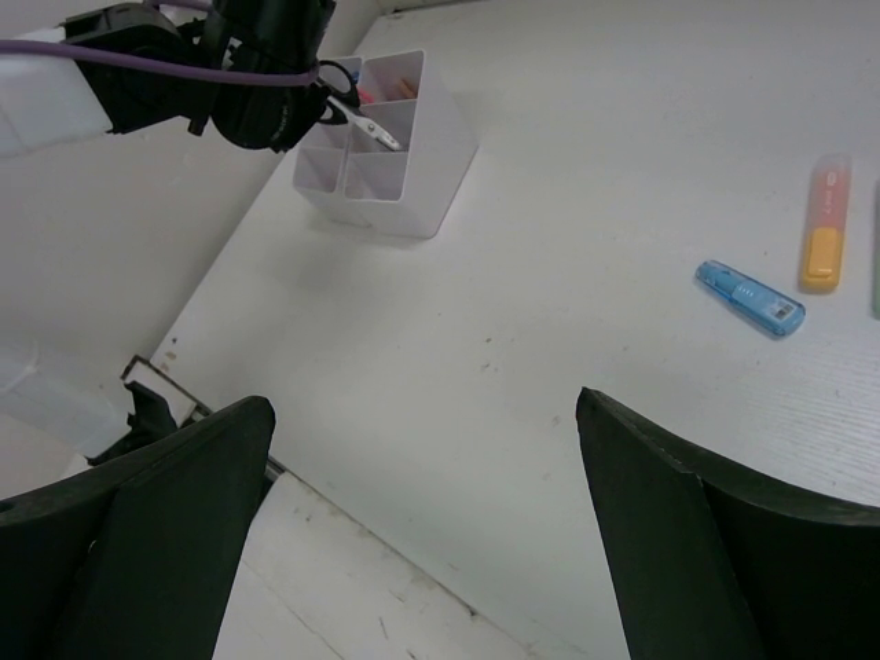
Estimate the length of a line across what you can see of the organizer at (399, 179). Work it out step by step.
True size: about 20.9 cm
Opposite edges: (354, 223), (427, 58)
Apparent size = sqrt((427 - 354)^2 + (223 - 58)^2) = 180 px
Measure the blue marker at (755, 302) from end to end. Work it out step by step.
True size: about 8.5 cm
Opposite edges: (697, 272), (800, 325)
Apparent size = sqrt((800 - 697)^2 + (325 - 272)^2) = 116 px
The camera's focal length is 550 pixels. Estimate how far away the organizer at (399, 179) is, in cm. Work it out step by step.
Distance from the camera = focal length * true size / apparent size = 550 * 20.9 / 180 = 63.9 cm
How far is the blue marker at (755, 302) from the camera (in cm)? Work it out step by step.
Distance from the camera = focal length * true size / apparent size = 550 * 8.5 / 116 = 40.3 cm
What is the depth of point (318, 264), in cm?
70.6
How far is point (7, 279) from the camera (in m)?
0.675
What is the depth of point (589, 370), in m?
0.455
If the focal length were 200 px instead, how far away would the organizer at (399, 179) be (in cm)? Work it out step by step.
Distance from the camera = focal length * true size / apparent size = 200 * 20.9 / 180 = 23.2 cm
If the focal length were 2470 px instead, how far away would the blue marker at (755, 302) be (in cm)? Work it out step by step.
Distance from the camera = focal length * true size / apparent size = 2470 * 8.5 / 116 = 181.0 cm
